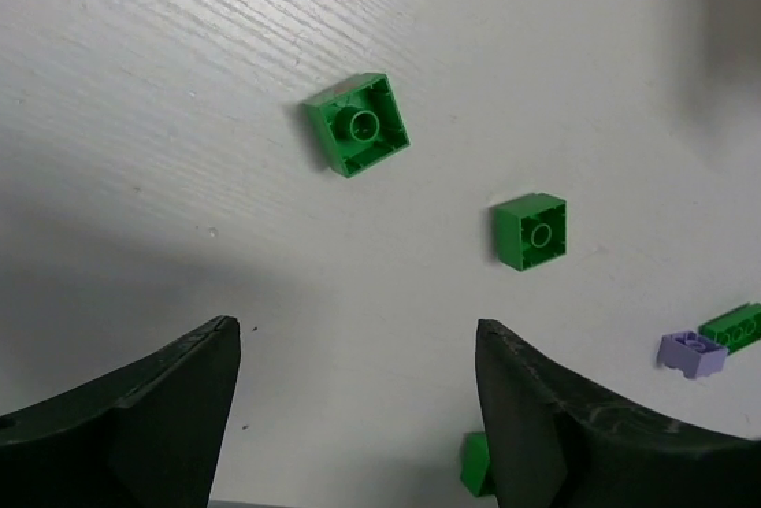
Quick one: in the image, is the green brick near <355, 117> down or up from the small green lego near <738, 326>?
up
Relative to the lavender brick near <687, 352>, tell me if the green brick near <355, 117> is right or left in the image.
left
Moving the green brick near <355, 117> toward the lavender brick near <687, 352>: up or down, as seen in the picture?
down
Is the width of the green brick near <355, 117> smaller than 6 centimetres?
yes
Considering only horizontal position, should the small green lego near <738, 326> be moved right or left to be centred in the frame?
left
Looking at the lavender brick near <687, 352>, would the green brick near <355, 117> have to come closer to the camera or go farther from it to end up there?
farther
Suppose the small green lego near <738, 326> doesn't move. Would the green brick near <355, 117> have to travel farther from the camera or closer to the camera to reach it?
farther
